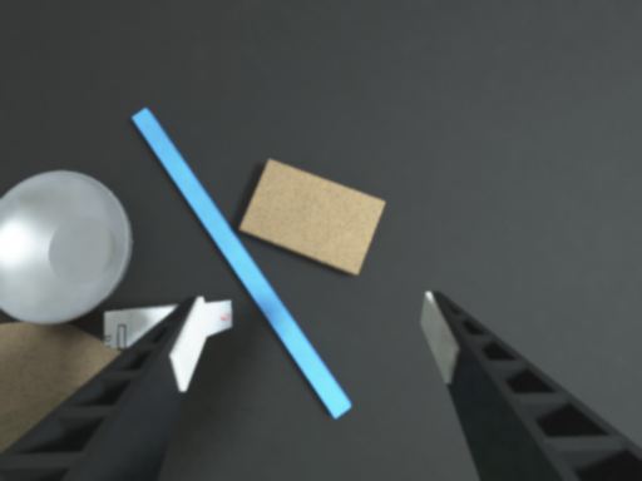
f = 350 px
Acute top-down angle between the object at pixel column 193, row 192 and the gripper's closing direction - 56 deg
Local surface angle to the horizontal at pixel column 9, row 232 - 50 deg
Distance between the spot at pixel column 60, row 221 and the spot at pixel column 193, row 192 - 105 millimetres
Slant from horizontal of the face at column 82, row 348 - 90 deg
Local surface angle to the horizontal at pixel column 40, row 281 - 34 deg
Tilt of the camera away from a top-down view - 8 deg
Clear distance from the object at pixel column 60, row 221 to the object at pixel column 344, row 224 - 72 millimetres
